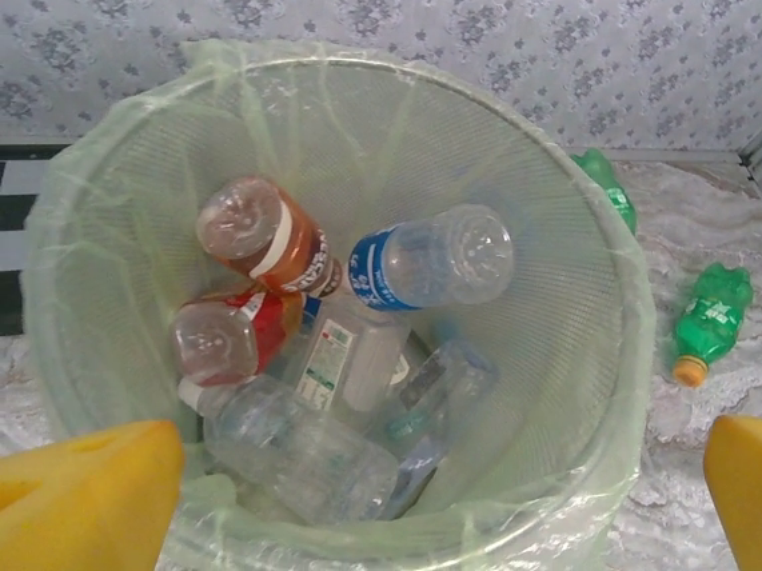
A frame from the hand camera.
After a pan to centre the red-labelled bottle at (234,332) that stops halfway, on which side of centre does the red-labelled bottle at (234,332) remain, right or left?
left
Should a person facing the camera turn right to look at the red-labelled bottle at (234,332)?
yes
